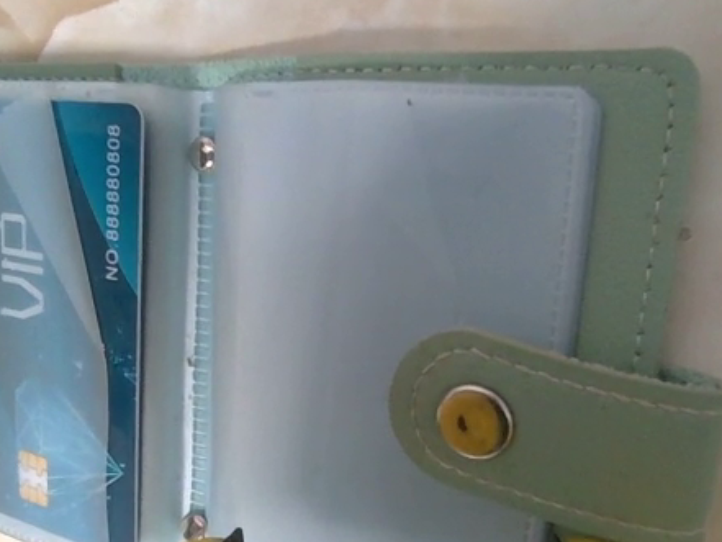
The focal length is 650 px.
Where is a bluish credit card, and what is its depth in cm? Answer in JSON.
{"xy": [40, 176], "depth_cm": 11.8}
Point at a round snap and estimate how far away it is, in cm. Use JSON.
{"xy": [473, 416], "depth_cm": 9.0}
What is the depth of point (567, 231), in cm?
8.7
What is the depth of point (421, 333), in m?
0.097
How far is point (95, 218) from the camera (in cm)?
11.4
